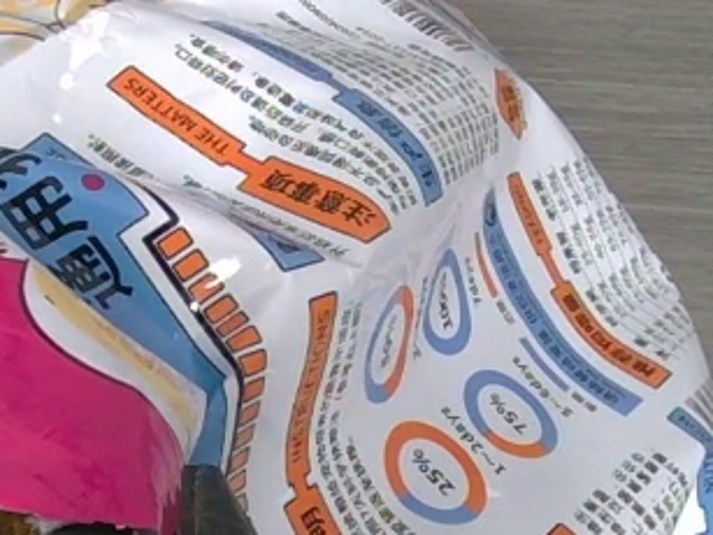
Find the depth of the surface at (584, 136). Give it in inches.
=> 17.9 inches
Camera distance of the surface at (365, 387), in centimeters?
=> 18.6 centimeters
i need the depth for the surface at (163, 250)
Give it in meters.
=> 0.149 meters
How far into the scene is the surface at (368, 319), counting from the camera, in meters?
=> 0.184 meters
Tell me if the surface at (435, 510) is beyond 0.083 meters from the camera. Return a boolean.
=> True
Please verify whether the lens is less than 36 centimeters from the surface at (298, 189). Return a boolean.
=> True
